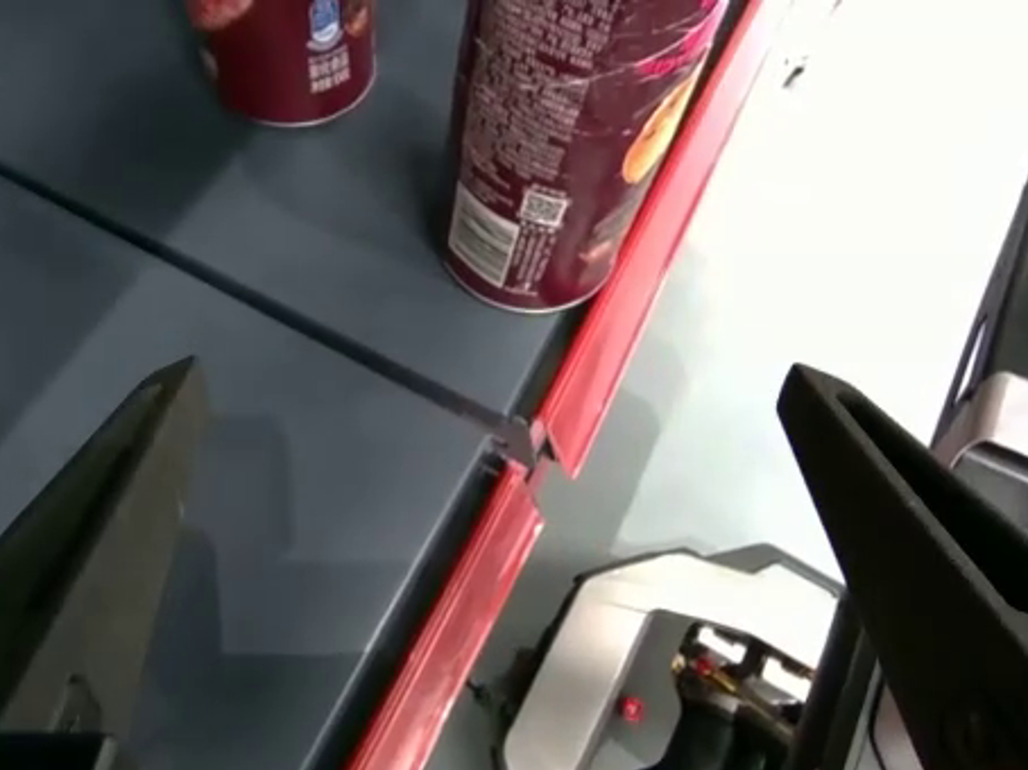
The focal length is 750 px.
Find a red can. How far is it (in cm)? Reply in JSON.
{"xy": [576, 66], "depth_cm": 17.2}
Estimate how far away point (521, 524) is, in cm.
25.8
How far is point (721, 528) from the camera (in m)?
1.117
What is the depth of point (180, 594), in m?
0.222
